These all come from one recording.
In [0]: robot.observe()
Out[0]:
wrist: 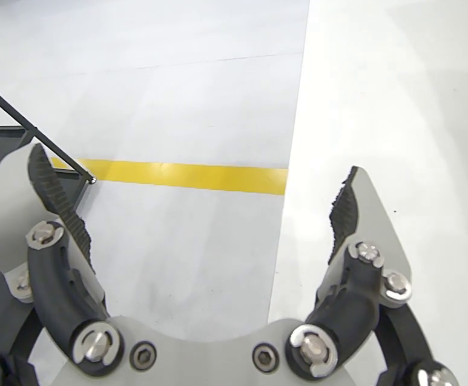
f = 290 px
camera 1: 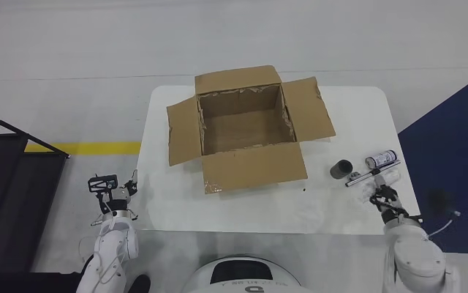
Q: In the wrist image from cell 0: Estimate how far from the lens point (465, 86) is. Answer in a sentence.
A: The depth of point (465, 86) is 26.4 cm.
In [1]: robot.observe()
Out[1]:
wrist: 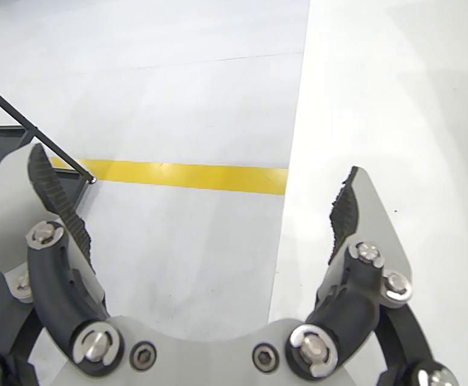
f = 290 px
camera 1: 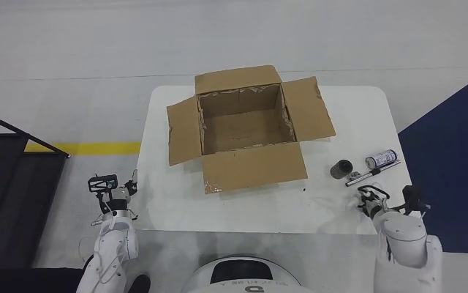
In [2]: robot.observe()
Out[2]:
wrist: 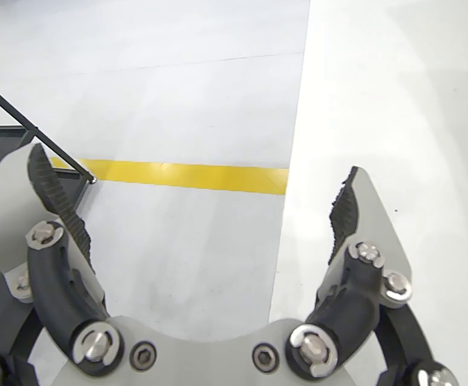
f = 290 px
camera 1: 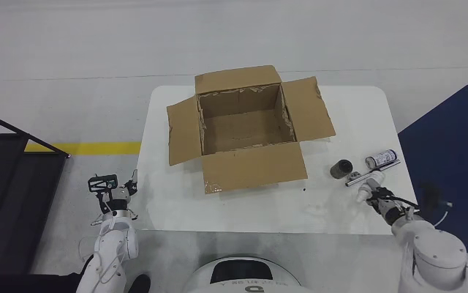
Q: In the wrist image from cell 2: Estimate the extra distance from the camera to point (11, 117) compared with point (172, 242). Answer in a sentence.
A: The depth of point (11, 117) exceeds that of point (172, 242) by 51.3 cm.
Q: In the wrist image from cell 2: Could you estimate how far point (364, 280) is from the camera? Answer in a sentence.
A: Looking through the camera, point (364, 280) is about 8.6 cm away.
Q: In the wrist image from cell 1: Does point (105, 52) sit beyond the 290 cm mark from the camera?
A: no
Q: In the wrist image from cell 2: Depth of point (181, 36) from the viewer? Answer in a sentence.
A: Looking through the camera, point (181, 36) is about 147.8 cm away.
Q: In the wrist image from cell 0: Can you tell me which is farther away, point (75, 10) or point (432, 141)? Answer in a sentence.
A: From the camera's viewpoint, the farther of point (75, 10) and point (432, 141) is point (75, 10).
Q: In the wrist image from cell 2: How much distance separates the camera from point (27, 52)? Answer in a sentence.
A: The range from the camera to point (27, 52) is 184.5 cm.
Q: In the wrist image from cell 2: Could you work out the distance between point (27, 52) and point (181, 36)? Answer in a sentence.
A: The distance of point (27, 52) from point (181, 36) is about 130.2 cm.
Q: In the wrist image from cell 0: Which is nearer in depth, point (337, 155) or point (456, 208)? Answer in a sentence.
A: Between point (337, 155) and point (456, 208), the one that comes first in depth is point (456, 208).
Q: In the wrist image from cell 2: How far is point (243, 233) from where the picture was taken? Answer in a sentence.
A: From the look of it, point (243, 233) is 93.2 cm from the camera.
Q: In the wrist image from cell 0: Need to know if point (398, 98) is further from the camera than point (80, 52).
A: no
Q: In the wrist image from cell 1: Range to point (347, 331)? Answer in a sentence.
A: The camera is separated from point (347, 331) by 7.4 cm.
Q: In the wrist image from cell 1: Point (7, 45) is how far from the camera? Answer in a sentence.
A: Seen from the camera, point (7, 45) lies at a depth of 200.1 cm.
